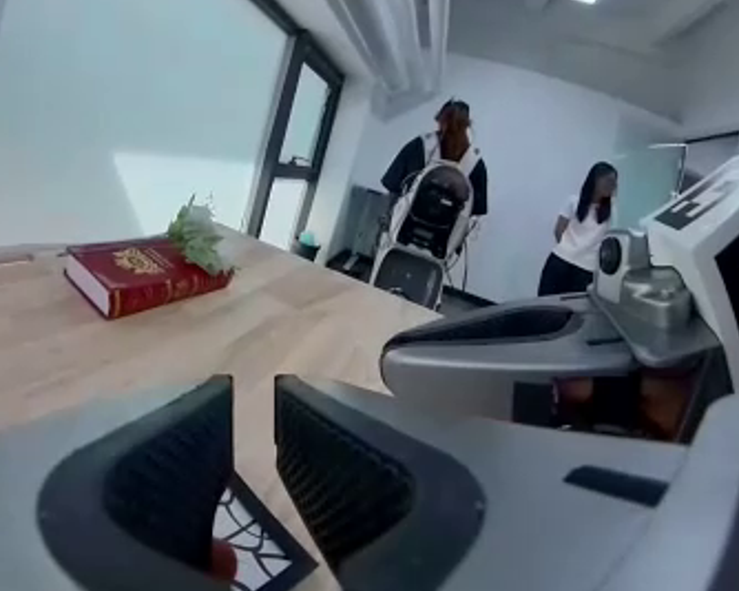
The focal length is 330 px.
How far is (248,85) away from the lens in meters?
1.382

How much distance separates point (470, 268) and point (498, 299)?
44.4 cm

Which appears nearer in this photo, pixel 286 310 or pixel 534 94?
pixel 286 310

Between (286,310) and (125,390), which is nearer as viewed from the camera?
(125,390)

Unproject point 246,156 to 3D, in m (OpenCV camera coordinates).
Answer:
(-0.655, -0.767, 1.646)

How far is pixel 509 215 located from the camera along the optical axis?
3.398 m

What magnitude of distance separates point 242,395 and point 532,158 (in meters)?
3.663

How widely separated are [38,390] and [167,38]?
48.11 inches

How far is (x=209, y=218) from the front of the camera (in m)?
0.515

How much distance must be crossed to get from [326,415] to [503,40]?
411.3 centimetres

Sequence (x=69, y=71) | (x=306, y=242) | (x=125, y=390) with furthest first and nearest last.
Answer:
(x=306, y=242)
(x=69, y=71)
(x=125, y=390)

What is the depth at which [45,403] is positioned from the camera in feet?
0.768

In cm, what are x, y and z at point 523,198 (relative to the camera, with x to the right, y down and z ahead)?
(157.9, -89.9, 333.9)

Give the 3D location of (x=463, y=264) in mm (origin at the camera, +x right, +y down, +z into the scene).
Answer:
(971, -297, 3584)

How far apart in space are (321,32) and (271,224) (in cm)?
133.5

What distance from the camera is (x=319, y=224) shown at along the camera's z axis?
2779 millimetres

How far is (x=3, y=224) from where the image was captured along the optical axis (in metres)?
0.551

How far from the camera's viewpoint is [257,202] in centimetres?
188.4

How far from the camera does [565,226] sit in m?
2.413

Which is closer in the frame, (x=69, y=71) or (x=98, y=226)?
(x=69, y=71)

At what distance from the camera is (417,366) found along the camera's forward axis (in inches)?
5.83

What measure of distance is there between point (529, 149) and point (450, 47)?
132.2 cm

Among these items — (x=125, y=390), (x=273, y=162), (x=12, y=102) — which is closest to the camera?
(x=125, y=390)
